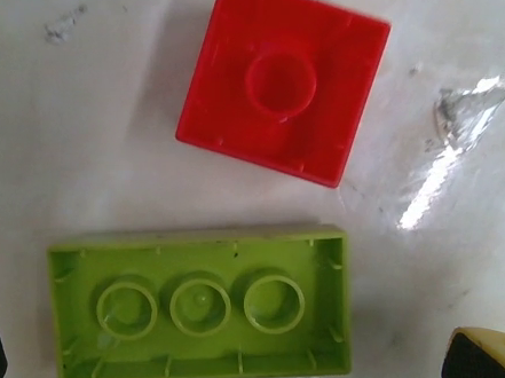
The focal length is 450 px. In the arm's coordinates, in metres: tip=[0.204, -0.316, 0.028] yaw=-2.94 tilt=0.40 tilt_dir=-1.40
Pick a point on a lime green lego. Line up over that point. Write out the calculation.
Lime green lego: at (221, 305)
Where the gripper would land: (221, 331)
Offset right in the image ≈ 0.000 m
Offset up in the image ≈ 0.005 m
Image right, in the arm's axes = (cos(yaw), sin(yaw)) = (cos(-2.94), sin(-2.94)) = (-0.980, -0.200)
Image up, in the arm's axes = (-sin(yaw), cos(yaw)) = (0.200, -0.980)
Move = offset right × image right + offset up × image up = 0.000 × (-0.980, -0.200) + 0.005 × (0.200, -0.980) = (0.001, -0.005) m
Goal = tip + move = (0.204, -0.316) + (0.001, -0.005) = (0.205, -0.321) m
Length of the move = √(0.001² + (-0.005)²) = 0.005 m
Lined up to begin with (within 0.02 m)? 0.005 < 0.02, so yes
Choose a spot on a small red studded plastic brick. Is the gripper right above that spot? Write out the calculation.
Small red studded plastic brick: at (287, 62)
Where the gripper would land: (221, 331)
Offset right in the image ≈ 0.012 m
Offset up in the image ≈ 0.057 m
Image right, in the arm's axes = (cos(yaw), sin(yaw)) = (cos(-2.94), sin(-2.94)) = (-0.980, -0.200)
Image up, in the arm's axes = (-sin(yaw), cos(yaw)) = (0.200, -0.980)
Move = offset right × image right + offset up × image up = 0.012 × (-0.980, -0.200) + 0.057 × (0.200, -0.980) = (0.000, -0.058) m
Goal = tip + move = (0.204, -0.316) + (0.000, -0.058) = (0.204, -0.374) m
Length of the move = √(0.000² + (-0.058)²) = 0.058 m
Lined up (within 0.02 m)? 0.058 ≥ 0.02, so no
